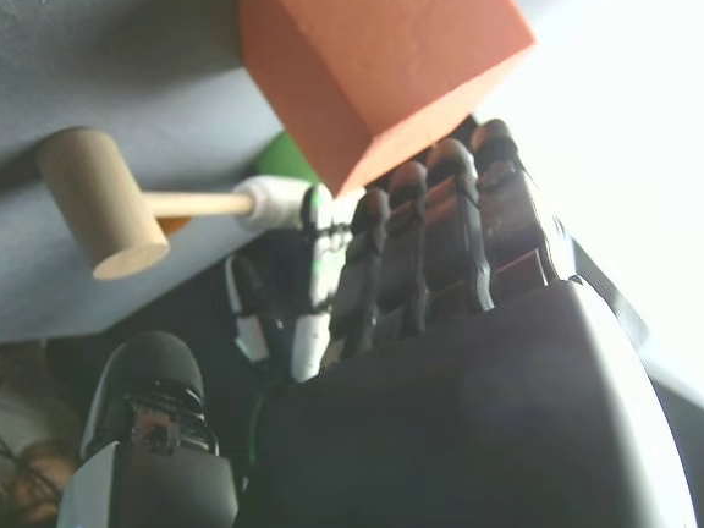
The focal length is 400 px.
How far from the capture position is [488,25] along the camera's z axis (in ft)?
0.625

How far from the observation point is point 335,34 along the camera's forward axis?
0.174 metres

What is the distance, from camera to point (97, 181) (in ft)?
0.707

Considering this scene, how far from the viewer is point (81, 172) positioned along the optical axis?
21.4 centimetres

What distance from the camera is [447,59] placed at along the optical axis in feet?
0.601

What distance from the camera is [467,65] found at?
18.5 centimetres

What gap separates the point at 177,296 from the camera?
74.9cm

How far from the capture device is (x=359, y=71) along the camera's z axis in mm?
173

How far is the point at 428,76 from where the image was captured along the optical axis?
7.08 inches
